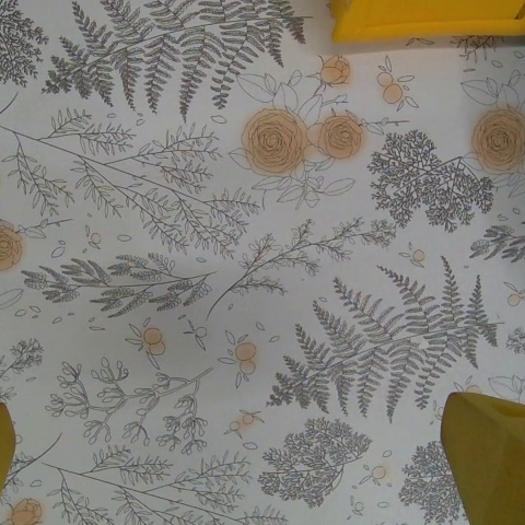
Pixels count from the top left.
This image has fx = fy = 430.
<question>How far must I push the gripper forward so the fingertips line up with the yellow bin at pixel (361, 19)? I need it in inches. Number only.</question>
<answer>7.3</answer>
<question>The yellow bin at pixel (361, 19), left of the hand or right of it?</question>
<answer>right</answer>
